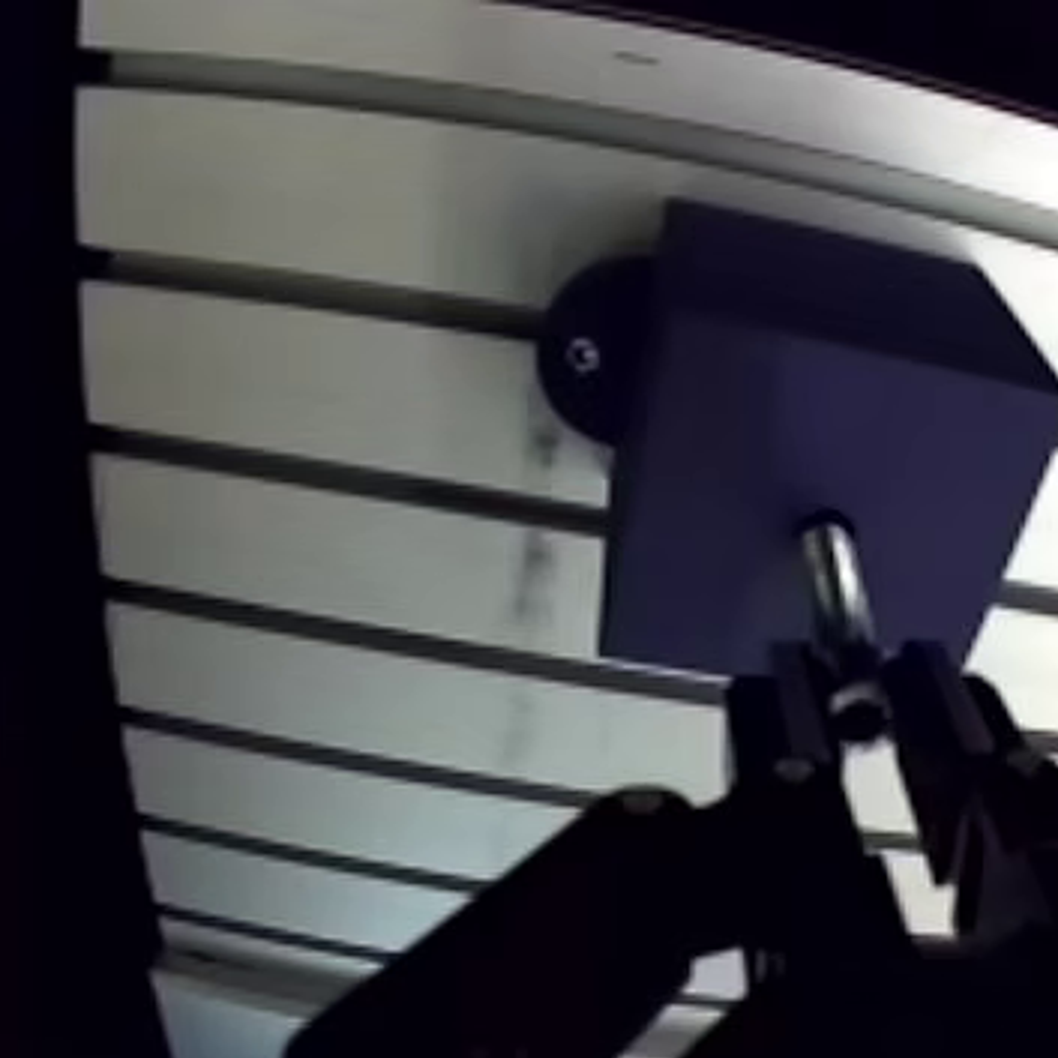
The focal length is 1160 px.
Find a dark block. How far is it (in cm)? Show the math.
Pixel: (852, 394)
Opposite edges: (635, 427), (1025, 509)
Span in pixels = √((1025 - 635)² + (509 - 427)²) = 399 px
True span ≈ 7.4 cm
Depth = focal length · true span / span in pixels = 1160 · 7.4 / 399 = 21.5 cm
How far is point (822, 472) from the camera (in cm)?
20.4
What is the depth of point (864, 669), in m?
0.18
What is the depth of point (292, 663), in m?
0.32
